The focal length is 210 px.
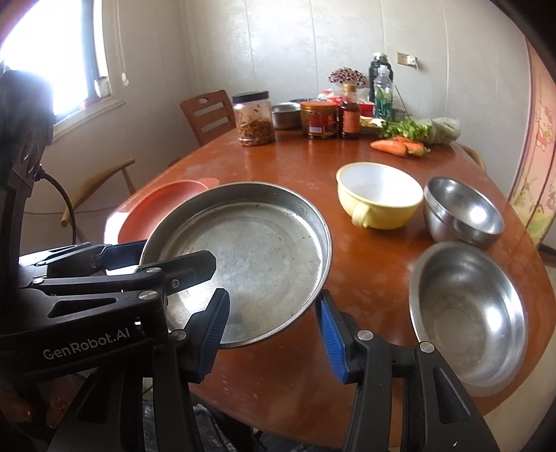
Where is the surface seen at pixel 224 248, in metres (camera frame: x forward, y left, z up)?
(0.166, 0.039, -0.008)

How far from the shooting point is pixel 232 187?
7.10 inches

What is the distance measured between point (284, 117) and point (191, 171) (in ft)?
1.076

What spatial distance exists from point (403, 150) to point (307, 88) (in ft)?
3.123

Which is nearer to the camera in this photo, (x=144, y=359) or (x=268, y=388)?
(x=144, y=359)

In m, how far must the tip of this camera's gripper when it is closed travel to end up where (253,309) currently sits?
0.017

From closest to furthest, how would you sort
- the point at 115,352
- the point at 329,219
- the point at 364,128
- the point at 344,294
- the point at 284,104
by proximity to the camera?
the point at 115,352
the point at 344,294
the point at 329,219
the point at 364,128
the point at 284,104

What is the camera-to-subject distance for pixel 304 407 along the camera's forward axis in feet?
0.374

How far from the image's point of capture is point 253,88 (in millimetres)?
1130

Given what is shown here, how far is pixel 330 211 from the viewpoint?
0.274m

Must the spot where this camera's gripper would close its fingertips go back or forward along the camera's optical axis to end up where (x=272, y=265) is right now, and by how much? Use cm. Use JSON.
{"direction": "forward", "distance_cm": 2.1}

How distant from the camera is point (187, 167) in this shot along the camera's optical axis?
0.454 meters

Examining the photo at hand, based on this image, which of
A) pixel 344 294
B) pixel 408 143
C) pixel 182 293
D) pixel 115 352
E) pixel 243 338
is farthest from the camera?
pixel 408 143

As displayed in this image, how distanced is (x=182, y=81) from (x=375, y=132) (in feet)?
4.340

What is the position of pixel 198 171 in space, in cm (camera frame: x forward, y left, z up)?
(42.5, 16.1, 14.3)

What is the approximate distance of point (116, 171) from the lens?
783 mm

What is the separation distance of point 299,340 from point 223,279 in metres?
0.075

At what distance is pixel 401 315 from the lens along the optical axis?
156 mm

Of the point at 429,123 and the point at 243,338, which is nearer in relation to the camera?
the point at 243,338

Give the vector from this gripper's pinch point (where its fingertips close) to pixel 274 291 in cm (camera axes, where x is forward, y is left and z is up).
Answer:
(0.8, 0.1, 0.2)

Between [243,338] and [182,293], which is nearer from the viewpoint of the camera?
[243,338]

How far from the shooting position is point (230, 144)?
540mm

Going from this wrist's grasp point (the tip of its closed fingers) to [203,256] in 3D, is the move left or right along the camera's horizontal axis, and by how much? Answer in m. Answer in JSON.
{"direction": "left", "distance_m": 0.043}

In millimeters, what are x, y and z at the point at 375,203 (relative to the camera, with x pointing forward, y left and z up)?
(201, -104, 35)

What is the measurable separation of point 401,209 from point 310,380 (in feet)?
0.600

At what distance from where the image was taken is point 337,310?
9.6 cm

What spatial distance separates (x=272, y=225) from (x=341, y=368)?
12.2 centimetres
